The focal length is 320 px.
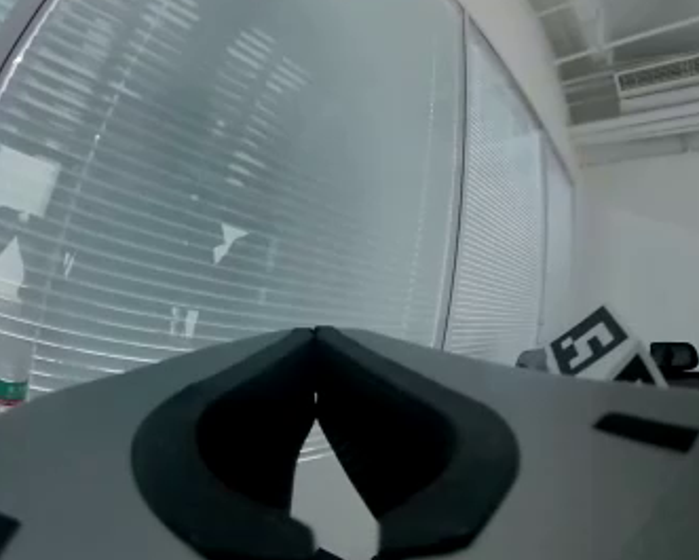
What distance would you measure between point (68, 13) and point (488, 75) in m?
1.514

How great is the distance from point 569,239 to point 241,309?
2.760 metres

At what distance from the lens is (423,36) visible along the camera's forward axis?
2.696ft

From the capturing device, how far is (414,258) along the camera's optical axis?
85.8 centimetres

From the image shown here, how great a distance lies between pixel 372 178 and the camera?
71.3cm

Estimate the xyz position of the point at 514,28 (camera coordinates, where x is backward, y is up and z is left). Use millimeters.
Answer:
(-1481, 1485, -1101)

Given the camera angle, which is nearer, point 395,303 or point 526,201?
point 395,303

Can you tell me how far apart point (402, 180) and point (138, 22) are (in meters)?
0.679

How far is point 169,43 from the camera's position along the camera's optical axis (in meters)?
0.360

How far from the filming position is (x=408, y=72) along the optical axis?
778mm

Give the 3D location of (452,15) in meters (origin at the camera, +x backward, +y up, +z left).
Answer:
(-0.961, 1.016, -0.452)

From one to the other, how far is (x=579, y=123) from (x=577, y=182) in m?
0.607

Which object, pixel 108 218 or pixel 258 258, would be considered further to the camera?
pixel 258 258

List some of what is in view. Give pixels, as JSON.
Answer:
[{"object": "bottle", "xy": [7, 389]}]

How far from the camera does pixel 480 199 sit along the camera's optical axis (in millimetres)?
1123

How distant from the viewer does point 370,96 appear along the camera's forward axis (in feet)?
2.232

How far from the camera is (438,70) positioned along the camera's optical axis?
0.884 meters
